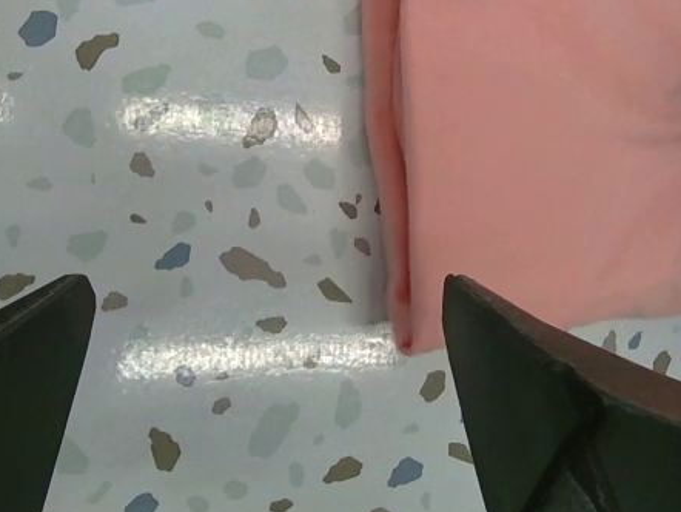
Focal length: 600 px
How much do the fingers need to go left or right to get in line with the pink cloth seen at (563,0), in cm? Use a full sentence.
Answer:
Measured sideways from the fingers, the position of the pink cloth seen at (563,0) is 14.2 cm right.
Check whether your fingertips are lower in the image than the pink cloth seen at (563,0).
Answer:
Yes.
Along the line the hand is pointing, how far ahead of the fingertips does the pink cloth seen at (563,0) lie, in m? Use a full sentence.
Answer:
The gripper's remaining advance to be level with the pink cloth seen at (563,0) is 0.187 m.
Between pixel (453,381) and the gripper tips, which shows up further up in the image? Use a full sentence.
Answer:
In the image, the gripper tips appear further up.
